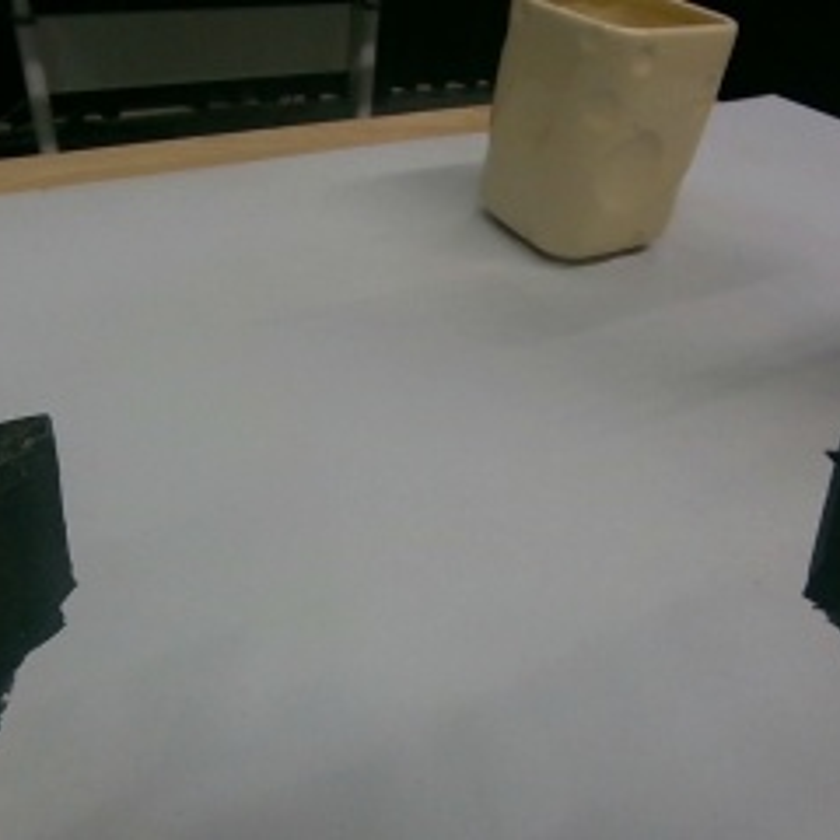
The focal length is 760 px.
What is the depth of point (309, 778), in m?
0.180
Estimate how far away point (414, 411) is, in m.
0.287
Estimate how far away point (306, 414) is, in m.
0.281
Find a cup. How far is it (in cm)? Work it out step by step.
Pixel: (603, 120)
Edge pixels: (494, 103), (695, 146)
Size in the image = sqrt((695 - 494)^2 + (146 - 103)^2) = 206 px
Actual size: about 9.9 cm
Distance from the camera = focal length * actual size / size in the image = 760 * 9.9 / 206 = 36.5 cm
